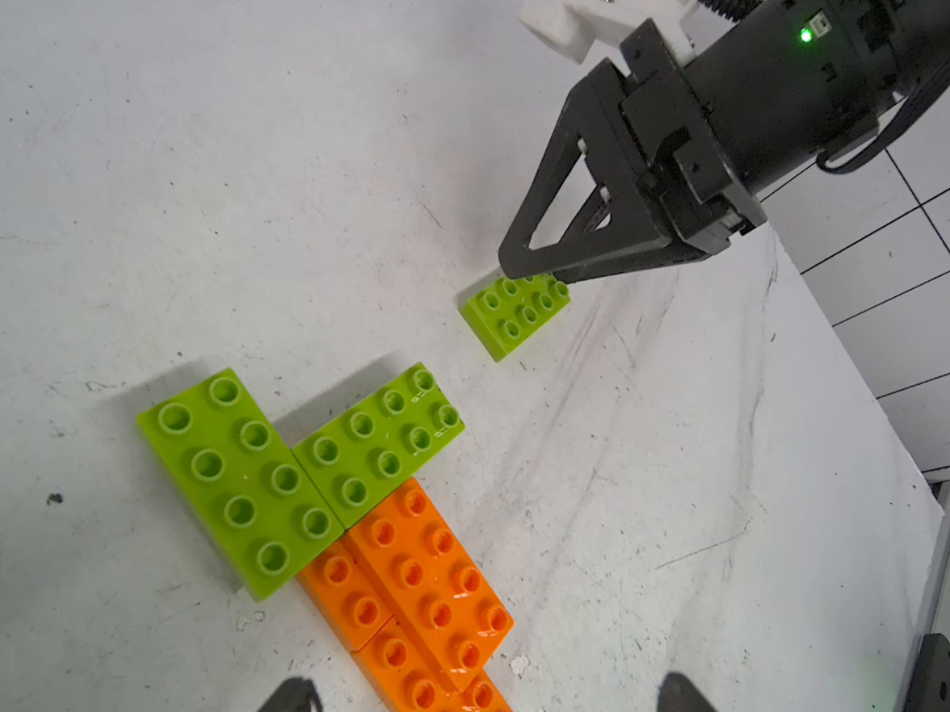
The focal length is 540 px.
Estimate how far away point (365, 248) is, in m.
0.25
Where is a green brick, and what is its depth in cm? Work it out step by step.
Location: (510, 307)
Edge pixels: (497, 281), (535, 329)
Span in pixels = √((535 − 497)² + (329 − 281)²) = 61 px
Physical span ≈ 3.0 cm
Depth = focal length × physical span / span in pixels = 540 × 3.0 / 61 = 26.6 cm
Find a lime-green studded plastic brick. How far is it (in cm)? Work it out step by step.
Location: (213, 438)
Edge pixels: (182, 392), (301, 567)
Span in pixels = √((301 − 182)² + (567 − 392)²) = 212 px
Physical span ≈ 6.2 cm
Depth = focal length × physical span / span in pixels = 540 × 6.2 / 212 = 15.8 cm
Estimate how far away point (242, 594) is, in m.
0.17
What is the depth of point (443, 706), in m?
0.18
